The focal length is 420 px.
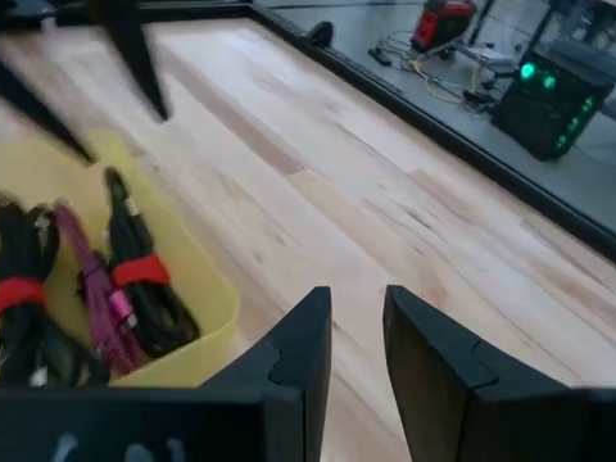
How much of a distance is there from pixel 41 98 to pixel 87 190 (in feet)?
0.571

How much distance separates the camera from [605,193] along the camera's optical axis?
7.607ft

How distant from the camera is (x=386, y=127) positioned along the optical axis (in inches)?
21.19

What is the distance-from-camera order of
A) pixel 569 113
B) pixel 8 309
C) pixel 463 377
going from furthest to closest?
pixel 569 113
pixel 8 309
pixel 463 377

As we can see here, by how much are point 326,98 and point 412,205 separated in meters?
0.223

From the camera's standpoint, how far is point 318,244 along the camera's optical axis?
35.4cm

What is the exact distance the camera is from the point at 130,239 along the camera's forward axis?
267 mm

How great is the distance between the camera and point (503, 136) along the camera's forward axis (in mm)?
2917

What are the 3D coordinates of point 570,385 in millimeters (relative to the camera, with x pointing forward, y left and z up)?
(301, -191, -112)

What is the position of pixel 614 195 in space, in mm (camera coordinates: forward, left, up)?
(2313, -1707, 196)

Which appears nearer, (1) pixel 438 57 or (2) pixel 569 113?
(2) pixel 569 113

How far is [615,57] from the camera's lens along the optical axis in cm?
258.2

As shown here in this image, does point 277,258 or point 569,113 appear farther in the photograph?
point 569,113

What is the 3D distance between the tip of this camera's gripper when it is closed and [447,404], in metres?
0.042

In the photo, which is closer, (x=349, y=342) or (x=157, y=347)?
(x=157, y=347)

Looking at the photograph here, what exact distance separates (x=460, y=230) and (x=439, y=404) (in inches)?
14.24

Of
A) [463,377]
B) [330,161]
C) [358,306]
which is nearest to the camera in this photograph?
[463,377]

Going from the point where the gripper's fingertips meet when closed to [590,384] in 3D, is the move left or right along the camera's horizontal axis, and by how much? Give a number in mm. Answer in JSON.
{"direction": "right", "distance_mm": 197}

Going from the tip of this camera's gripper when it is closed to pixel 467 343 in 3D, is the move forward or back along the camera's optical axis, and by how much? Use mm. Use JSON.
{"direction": "back", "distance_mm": 36}

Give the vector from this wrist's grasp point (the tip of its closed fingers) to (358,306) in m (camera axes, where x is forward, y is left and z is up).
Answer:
(0.206, -0.026, -0.037)

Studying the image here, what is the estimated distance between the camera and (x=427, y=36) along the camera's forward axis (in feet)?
12.308

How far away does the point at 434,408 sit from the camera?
75 mm

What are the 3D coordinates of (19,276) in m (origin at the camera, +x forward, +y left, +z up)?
(0.228, 0.156, -0.025)

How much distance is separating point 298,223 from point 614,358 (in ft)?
0.906

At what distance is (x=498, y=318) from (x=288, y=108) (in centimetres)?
33.9

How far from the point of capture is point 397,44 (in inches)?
153.18

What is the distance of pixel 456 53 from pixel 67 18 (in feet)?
13.167
